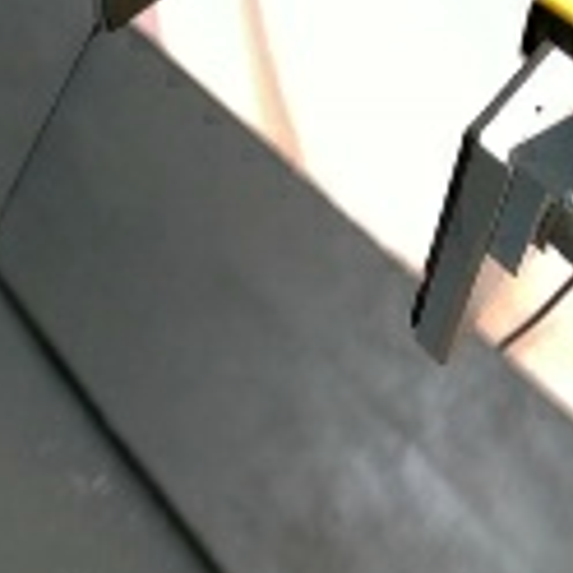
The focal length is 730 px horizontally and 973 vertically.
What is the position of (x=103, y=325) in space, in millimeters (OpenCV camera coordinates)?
(-121, 20, 472)

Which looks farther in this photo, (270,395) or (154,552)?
(270,395)

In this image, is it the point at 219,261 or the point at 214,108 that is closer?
the point at 219,261

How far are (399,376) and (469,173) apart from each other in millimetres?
348

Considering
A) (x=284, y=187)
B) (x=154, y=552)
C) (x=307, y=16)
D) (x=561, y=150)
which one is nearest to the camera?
(x=561, y=150)

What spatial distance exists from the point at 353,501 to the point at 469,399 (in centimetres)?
8.9

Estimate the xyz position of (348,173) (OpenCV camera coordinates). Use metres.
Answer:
(0.053, -0.073, 0.630)

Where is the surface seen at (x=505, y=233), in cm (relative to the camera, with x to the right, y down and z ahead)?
(3.4, -0.6, 11.5)

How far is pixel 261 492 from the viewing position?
420 mm

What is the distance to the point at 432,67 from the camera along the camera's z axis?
616 mm

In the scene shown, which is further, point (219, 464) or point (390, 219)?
point (390, 219)

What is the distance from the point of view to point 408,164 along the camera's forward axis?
61.3 cm

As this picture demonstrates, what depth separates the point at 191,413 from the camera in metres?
0.443

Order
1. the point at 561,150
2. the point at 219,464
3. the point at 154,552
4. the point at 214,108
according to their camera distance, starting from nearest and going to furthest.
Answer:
the point at 561,150 < the point at 154,552 < the point at 219,464 < the point at 214,108

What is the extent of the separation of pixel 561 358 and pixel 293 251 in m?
0.209

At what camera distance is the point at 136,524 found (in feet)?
1.315

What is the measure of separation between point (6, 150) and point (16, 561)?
0.276 meters

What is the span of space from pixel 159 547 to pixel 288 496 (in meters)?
0.077

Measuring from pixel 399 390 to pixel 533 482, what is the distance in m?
0.085

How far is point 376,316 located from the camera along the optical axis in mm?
478

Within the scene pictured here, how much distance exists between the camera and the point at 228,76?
0.680 metres

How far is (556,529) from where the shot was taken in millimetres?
414

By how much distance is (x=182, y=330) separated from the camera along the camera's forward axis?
18.51 inches
